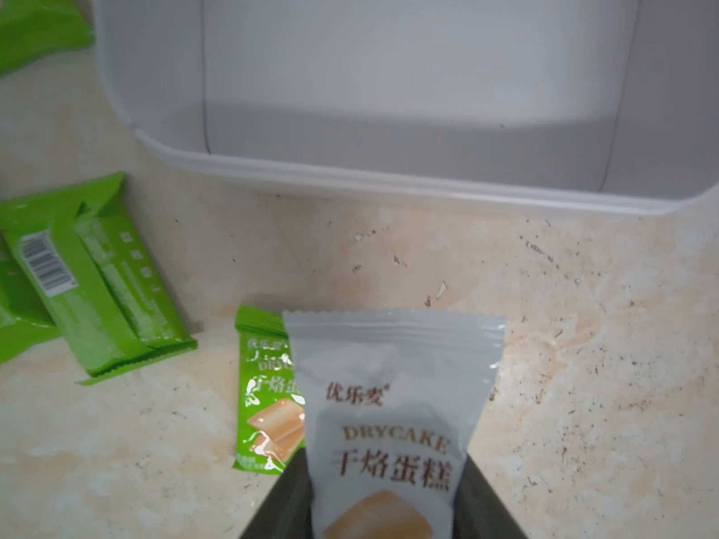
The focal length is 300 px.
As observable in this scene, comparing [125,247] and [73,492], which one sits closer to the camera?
[125,247]

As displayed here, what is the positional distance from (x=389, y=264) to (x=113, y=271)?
0.394 ft

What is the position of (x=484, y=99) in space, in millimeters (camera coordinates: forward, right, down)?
(132, 55, -69)

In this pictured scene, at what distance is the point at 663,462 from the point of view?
0.162 metres

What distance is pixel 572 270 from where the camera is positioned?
14.5 centimetres

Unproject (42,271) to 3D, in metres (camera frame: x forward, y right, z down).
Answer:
(0.131, -0.134, 0.001)

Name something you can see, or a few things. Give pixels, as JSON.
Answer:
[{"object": "white packet", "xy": [391, 410]}]

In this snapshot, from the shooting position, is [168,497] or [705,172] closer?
[705,172]

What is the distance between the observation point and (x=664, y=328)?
0.494ft

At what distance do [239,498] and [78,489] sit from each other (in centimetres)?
8.1

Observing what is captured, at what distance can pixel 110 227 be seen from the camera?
132 millimetres

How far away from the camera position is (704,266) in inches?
5.74

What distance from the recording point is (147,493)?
15.5 centimetres

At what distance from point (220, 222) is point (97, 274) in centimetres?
5.3

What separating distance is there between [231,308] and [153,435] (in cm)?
7.5

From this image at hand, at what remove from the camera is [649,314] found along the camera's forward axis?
149mm

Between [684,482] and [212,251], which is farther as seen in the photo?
[684,482]

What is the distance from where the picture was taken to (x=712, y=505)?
0.167 m
